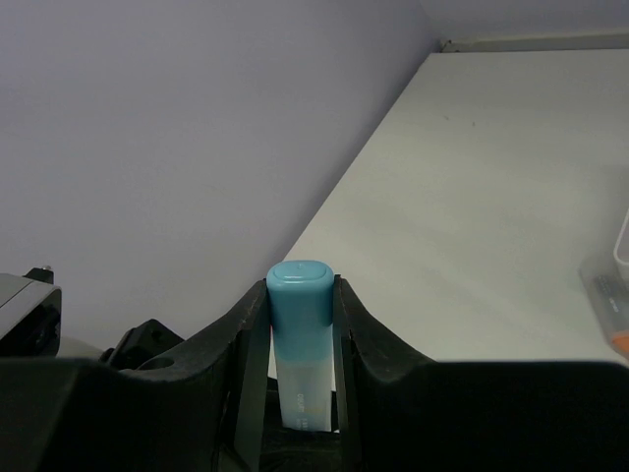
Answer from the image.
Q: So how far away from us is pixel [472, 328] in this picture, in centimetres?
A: Around 42.0 cm.
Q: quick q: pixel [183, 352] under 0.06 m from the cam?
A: No.
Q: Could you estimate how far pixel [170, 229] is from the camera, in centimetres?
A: Around 59.0 cm.
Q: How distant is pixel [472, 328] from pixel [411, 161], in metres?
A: Around 0.283 m.
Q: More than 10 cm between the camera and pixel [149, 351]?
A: Yes.
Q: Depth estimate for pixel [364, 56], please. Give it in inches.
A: Around 26.0 in.
